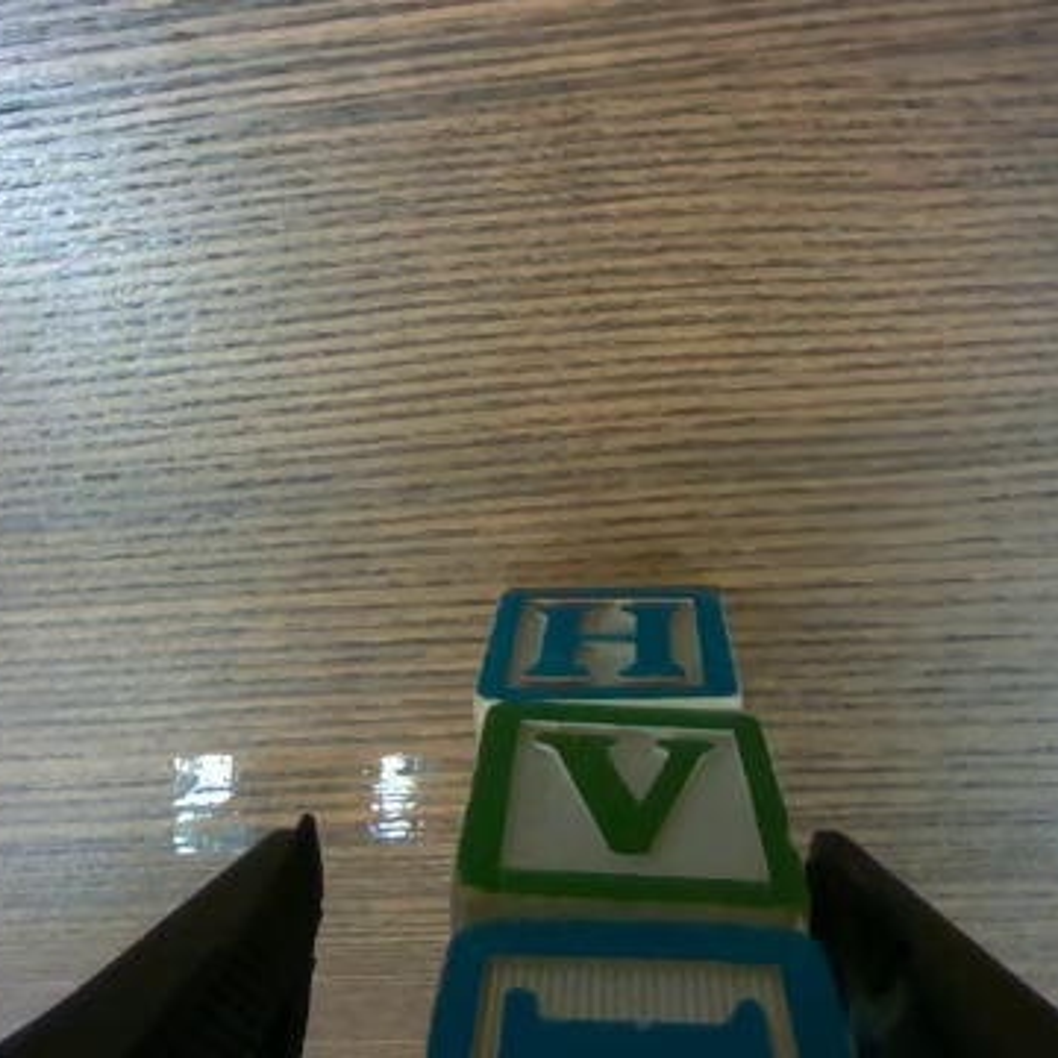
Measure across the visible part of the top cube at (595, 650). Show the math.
Actual size: about 2.8 cm
Endpoints: (486, 659), (727, 640)
Apparent size = sqrt((727 - 486)^2 + (659 - 640)^2) = 242 px
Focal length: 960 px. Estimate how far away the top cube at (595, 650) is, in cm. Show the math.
Distance = focal length * actual size / apparent size = 960 * 2.8 / 242 = 11.1 cm
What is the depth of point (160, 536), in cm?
13.3
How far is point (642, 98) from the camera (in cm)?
11.1
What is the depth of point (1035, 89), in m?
0.109
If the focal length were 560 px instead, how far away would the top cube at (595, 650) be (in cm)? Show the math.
Distance = focal length * actual size / apparent size = 560 * 2.8 / 242 = 6.5 cm
